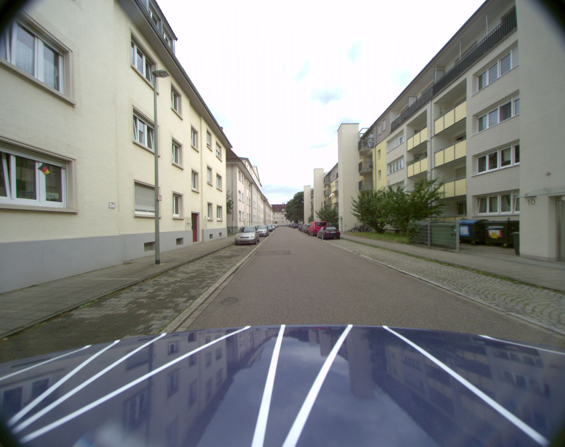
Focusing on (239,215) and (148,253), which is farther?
(239,215)

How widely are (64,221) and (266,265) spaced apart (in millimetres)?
6164

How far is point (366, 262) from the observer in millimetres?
8863

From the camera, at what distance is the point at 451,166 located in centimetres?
1669

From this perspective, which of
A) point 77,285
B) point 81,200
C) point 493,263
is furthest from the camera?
point 493,263

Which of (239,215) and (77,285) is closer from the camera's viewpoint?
(77,285)

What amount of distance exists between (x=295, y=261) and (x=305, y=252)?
269 cm

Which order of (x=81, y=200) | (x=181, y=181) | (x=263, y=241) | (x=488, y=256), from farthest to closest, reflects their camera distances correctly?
(x=263, y=241)
(x=181, y=181)
(x=488, y=256)
(x=81, y=200)

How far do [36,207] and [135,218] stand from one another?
3.27 metres

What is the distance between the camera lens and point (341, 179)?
1190 inches

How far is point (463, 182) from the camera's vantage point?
1444 centimetres

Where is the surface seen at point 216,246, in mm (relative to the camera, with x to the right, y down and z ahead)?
(-4815, 1497, 14292)

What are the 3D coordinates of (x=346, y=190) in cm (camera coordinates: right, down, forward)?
(930, -528, 2956)

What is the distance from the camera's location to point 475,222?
11202 mm

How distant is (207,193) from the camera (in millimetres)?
16275

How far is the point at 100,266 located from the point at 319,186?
5106 cm

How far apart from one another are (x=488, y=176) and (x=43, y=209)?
68.3ft

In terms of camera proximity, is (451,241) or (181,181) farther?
(181,181)

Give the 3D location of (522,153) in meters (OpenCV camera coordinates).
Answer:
(9.04, -2.72, 7.50)

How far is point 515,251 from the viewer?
318 inches

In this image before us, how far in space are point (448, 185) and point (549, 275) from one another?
12.2 m

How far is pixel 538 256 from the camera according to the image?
708 centimetres

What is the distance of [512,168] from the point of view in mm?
11244
